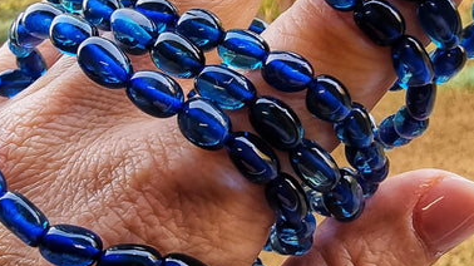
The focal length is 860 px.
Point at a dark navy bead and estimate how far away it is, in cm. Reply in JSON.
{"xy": [129, 264], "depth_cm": 15.1}
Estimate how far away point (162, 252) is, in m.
0.158
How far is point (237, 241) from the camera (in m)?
0.162
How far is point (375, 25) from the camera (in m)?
0.159
